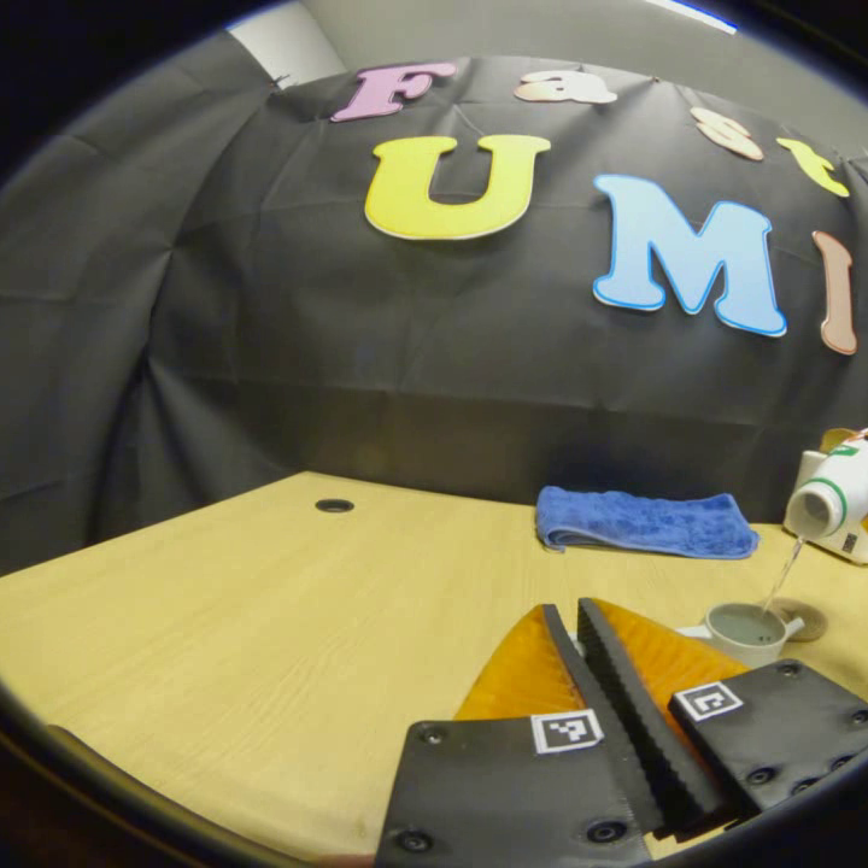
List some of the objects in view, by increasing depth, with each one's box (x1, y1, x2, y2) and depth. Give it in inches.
1. blue towel: [536, 486, 760, 559], 19.1 in
2. blue letter M: [593, 175, 786, 336], 22.1 in
3. yellow letter U: [364, 135, 551, 240], 23.3 in

